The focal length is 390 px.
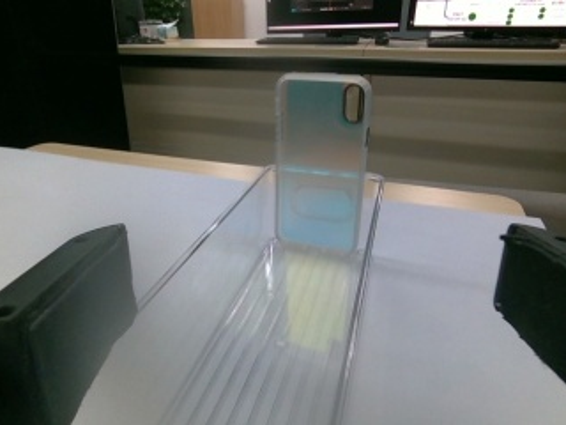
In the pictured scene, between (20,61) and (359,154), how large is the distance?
1.302 m

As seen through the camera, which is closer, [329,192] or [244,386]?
[244,386]

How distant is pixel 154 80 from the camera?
165.2 centimetres

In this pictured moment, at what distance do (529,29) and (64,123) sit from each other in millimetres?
1724

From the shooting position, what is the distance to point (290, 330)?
0.259 metres

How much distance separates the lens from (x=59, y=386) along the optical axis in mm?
64

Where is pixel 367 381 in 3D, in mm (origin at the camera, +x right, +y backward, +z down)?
(49, -224, 98)

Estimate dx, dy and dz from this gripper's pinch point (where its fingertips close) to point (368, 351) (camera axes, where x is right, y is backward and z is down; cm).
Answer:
(4.6, -13.0, 8.1)

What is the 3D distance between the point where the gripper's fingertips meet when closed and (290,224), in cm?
23.3

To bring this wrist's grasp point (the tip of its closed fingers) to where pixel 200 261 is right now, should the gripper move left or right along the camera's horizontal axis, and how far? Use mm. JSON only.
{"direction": "left", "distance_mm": 56}

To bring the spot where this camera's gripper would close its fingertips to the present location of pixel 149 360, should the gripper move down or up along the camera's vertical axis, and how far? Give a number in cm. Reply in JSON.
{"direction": "down", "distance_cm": 6.8}

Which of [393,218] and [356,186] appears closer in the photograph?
[356,186]

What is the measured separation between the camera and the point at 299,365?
234 mm

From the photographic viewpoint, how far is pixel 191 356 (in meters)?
0.234

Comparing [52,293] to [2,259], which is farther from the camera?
[2,259]

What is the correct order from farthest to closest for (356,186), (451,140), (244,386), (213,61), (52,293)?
(451,140) > (213,61) > (356,186) > (244,386) > (52,293)

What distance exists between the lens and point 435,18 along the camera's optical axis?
1.538m

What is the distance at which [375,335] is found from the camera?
255 millimetres

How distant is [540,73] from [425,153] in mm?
557

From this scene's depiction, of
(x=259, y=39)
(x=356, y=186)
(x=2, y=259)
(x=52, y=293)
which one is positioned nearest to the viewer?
(x=52, y=293)

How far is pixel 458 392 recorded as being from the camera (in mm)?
216

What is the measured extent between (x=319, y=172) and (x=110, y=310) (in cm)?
25.3

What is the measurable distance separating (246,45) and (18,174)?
4.404ft

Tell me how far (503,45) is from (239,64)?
0.930m

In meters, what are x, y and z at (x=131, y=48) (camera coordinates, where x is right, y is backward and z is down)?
(-0.594, -1.496, -0.644)

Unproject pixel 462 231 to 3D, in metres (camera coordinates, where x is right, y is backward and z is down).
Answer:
(0.173, -0.370, 0.018)

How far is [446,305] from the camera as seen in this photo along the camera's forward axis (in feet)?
0.914
